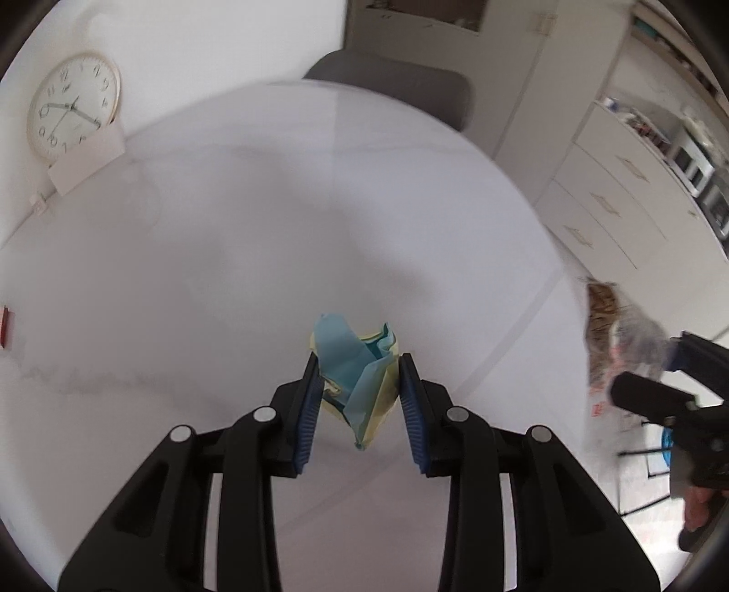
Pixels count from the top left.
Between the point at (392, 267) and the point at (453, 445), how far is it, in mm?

249 mm

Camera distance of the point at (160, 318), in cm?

23.8 cm

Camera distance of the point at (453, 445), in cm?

6.0 cm

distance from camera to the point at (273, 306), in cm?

26.1 cm

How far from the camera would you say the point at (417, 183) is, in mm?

380 mm

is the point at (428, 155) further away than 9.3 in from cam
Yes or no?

Yes

